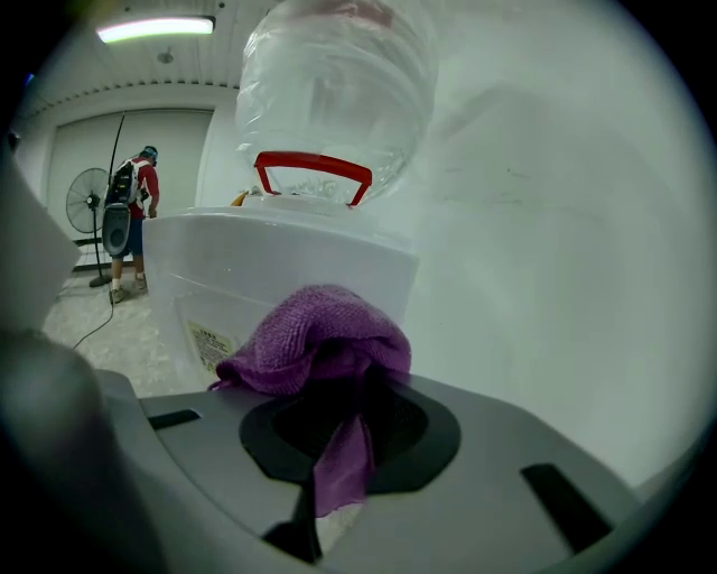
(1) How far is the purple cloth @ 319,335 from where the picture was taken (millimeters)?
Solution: 88 millimeters
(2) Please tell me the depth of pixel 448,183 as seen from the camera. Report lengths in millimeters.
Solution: 304 millimeters
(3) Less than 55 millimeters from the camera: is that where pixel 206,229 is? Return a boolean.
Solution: false
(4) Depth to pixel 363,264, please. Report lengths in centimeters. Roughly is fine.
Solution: 10 centimeters
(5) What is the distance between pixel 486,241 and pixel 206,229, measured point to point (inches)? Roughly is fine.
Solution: 15 inches
